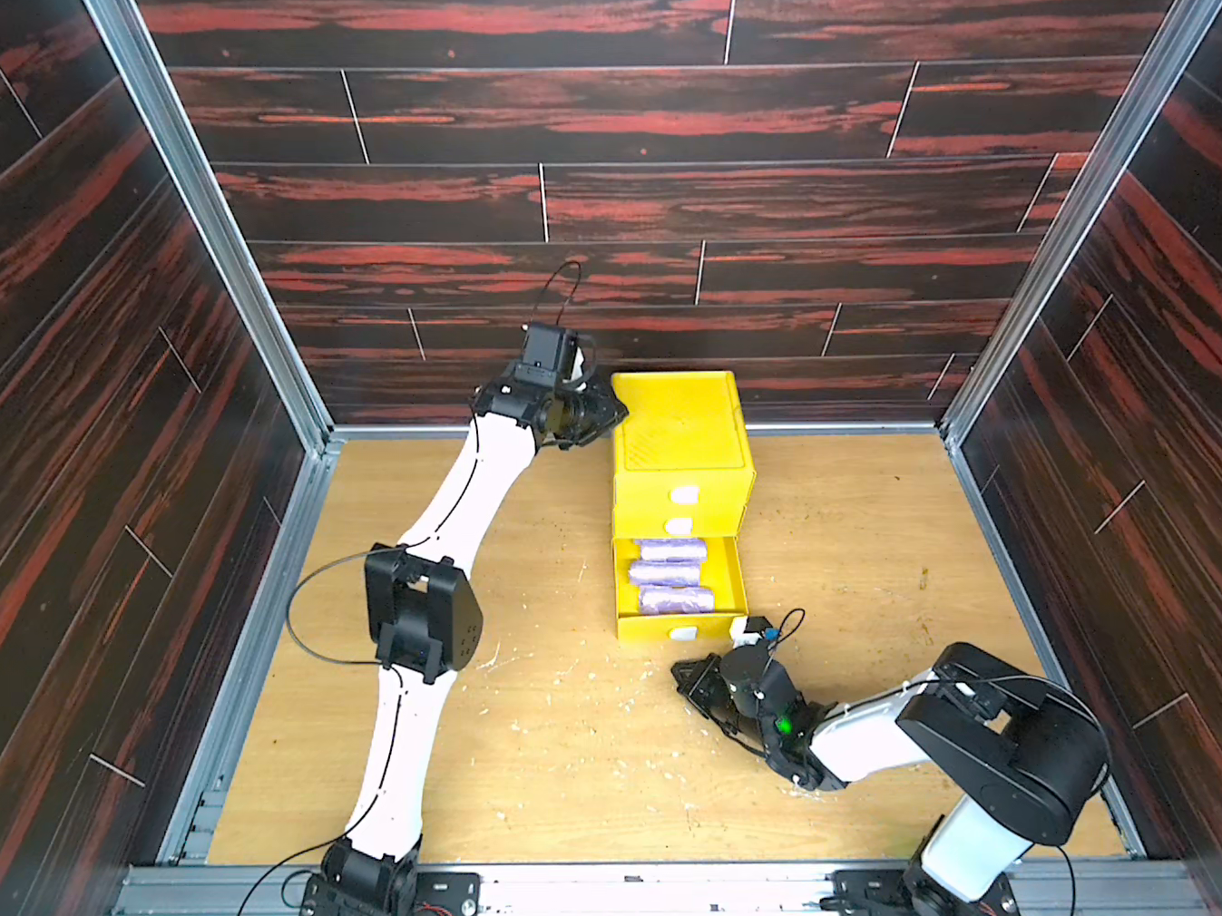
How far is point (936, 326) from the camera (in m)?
1.090
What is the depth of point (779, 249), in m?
0.971
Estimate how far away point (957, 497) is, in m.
1.140
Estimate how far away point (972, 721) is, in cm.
49.1
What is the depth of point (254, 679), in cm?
95.3
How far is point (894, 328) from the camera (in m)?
1.090
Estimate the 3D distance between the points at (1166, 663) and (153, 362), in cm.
128.7
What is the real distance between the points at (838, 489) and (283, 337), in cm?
96.9
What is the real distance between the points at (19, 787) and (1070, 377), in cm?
134.1
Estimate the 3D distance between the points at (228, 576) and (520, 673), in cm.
46.2
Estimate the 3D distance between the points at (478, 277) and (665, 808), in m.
0.784
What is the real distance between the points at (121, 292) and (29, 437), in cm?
22.0
